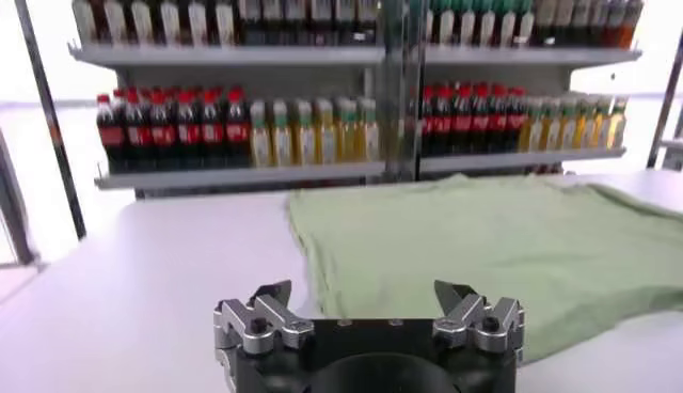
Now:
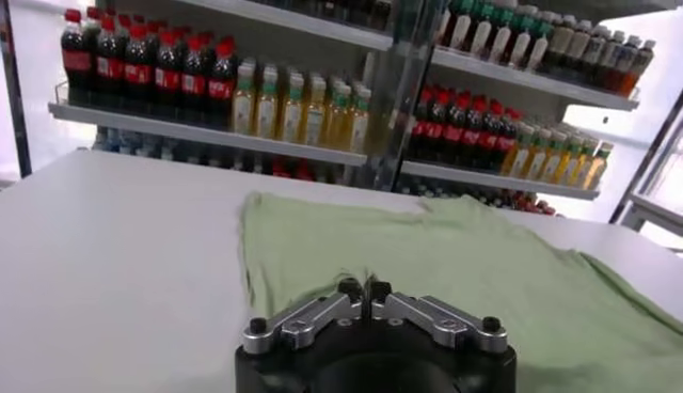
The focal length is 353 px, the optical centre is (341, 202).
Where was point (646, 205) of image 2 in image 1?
[681, 147]
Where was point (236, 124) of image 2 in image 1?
[257, 160]
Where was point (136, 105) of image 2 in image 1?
[166, 163]
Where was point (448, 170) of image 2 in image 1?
[466, 159]
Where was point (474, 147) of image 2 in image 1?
[486, 132]
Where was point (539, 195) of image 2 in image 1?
[565, 165]
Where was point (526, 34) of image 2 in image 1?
[511, 14]
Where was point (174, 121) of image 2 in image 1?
[202, 170]
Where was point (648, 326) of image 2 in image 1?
out of view
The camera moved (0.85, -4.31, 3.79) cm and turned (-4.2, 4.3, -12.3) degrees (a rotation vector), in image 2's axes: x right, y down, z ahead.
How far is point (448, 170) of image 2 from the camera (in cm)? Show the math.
In image 1: (466, 159)
Lens distortion: small
With the camera's turn undone = (466, 159) rotated by (4.2, -4.3, 12.3) degrees = (447, 159)
Shift in y = 159 - 170 = -11 px
Pixels from centre = 159 - 202 = -43 px
Depth = (focal length * move down - pixels from centre * move ahead) / shift = (353 * (-4.31) - (-43) * 3.79) / (-11) = (-1521.43 - (-162.97)) / (-11) = -1358.46 / (-11) = 123.5 cm
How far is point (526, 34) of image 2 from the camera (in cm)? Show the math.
In image 1: (511, 14)
Lens distortion: small
With the camera's turn undone = (511, 14) rotated by (4.2, -4.3, 12.3) degrees = (524, 26)
Shift in y = 26 - 34 = -8 px, too small to triangulate
Depth ≈ 112.6 cm
